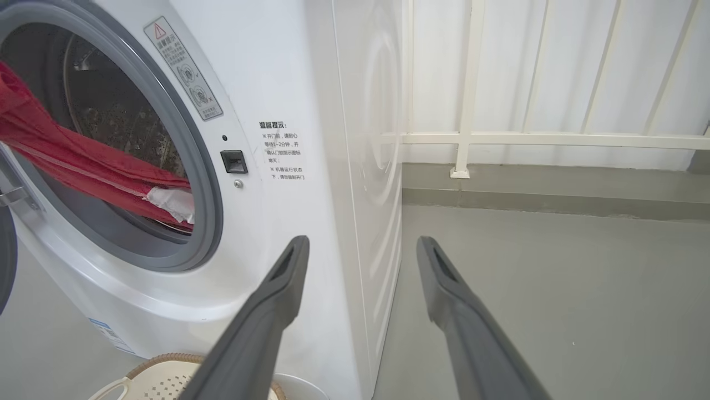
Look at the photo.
**Question:** Tell me how far into the scene the spot at (259, 353) sits, measured from the camera.
**Answer:** Maybe 6.5 cm.

**Question:** Tell me how far into the scene the spot at (441, 269) sits, measured from the camera.
**Answer:** Maybe 9.2 cm.

**Question:** Tell me how far into the scene the spot at (300, 27) sits, measured from the camera.
**Answer:** Maybe 16.6 cm.

